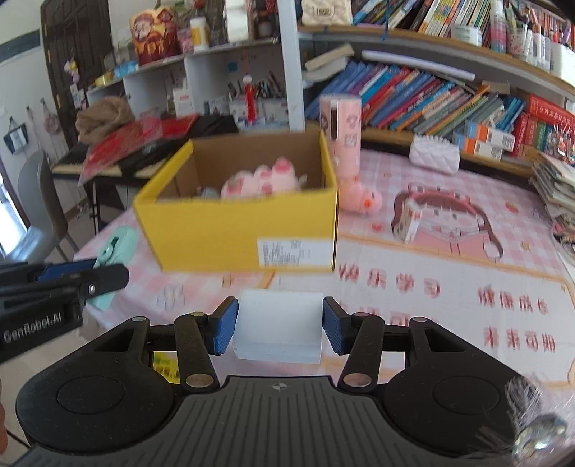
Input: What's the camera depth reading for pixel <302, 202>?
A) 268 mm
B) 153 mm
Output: A
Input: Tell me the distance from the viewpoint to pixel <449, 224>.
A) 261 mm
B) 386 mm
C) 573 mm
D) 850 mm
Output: B
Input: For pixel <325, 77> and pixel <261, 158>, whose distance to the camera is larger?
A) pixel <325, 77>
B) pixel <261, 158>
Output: A
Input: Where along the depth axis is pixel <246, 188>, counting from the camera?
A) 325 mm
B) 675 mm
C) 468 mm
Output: A
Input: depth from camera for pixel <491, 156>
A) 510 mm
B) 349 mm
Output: A
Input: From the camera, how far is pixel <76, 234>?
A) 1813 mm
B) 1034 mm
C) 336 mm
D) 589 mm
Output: A
